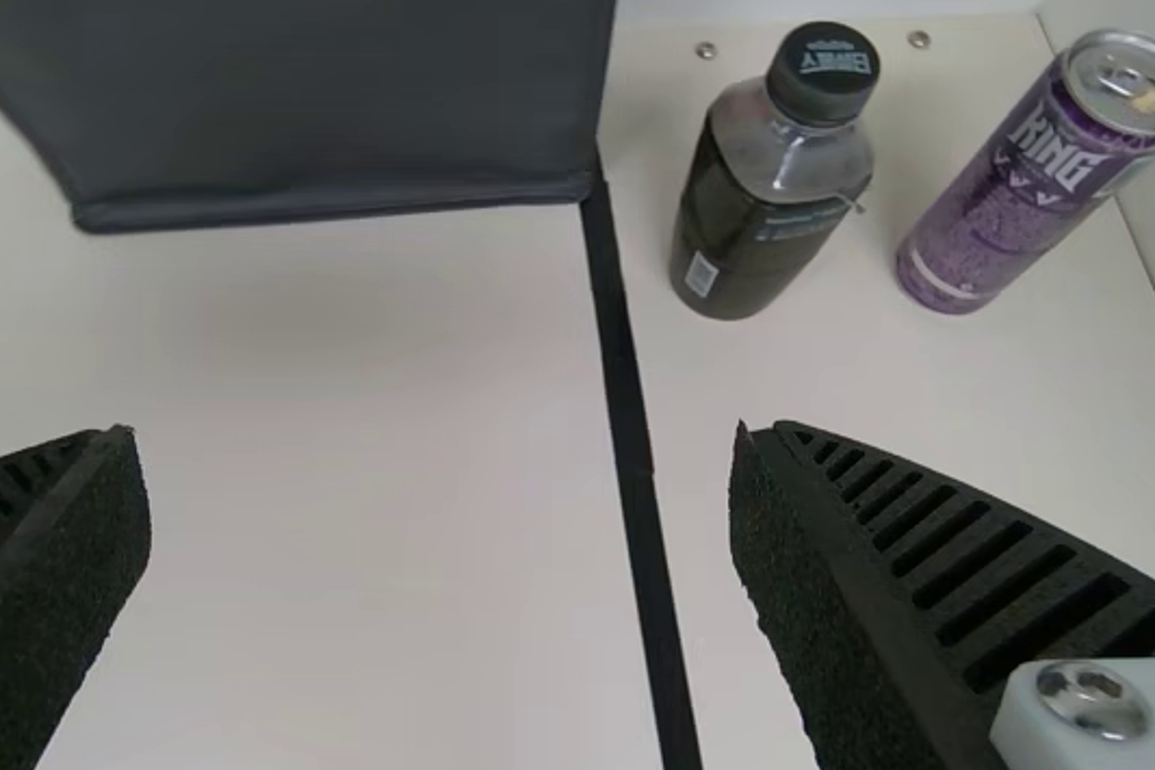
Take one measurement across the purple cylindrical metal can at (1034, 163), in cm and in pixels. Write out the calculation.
Physical span ≈ 5.5 cm
Edges: (1001, 125), (1082, 218)
Span in the image = √((1082 − 1001)² + (218 − 125)²) = 123 px
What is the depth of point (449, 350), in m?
0.458
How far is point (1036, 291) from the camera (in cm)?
47.8
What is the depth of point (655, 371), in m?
0.454
